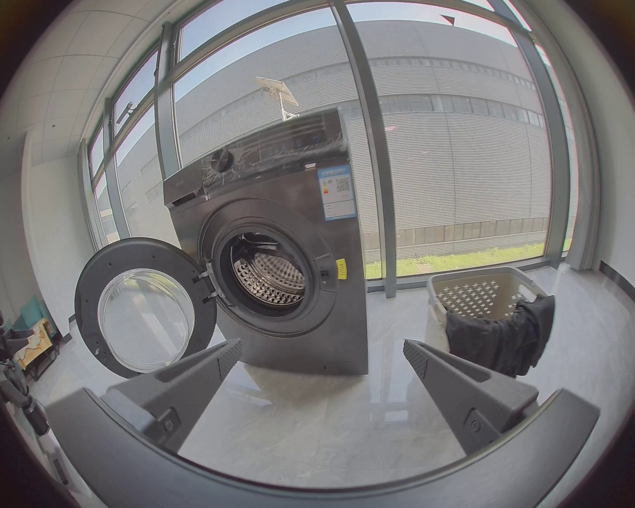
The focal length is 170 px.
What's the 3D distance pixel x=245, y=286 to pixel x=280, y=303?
Measured point to point, pixel x=245, y=286 and pixel x=280, y=303 are 14.6 cm apart.
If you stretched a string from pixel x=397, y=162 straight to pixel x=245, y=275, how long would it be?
The Euclidean distance from pixel x=397, y=162 to pixel x=245, y=275 measures 95.1 cm.
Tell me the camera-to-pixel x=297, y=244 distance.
Pixel x=297, y=244 lies at roughly 41.8 cm from the camera.
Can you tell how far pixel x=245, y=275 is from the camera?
Measured from the camera, pixel x=245, y=275 is 59.6 cm away.
